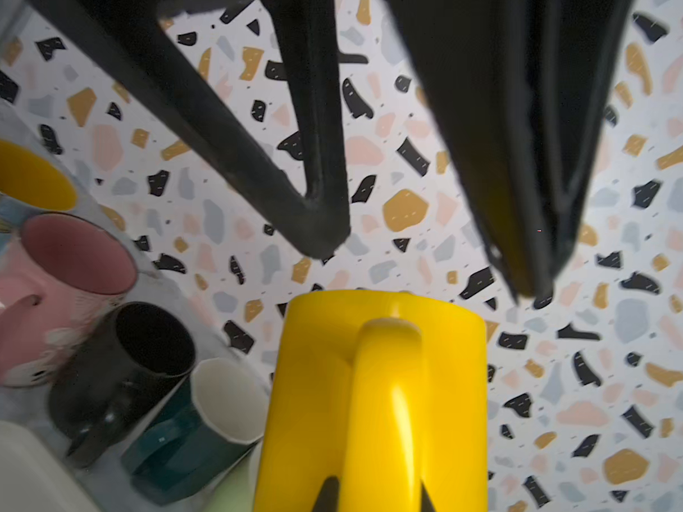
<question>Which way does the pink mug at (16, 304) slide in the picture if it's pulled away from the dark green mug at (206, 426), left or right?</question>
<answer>Left</answer>
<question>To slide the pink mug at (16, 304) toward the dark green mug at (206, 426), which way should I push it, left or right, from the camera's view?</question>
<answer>Right</answer>
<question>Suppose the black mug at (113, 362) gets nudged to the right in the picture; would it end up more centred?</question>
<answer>Yes</answer>
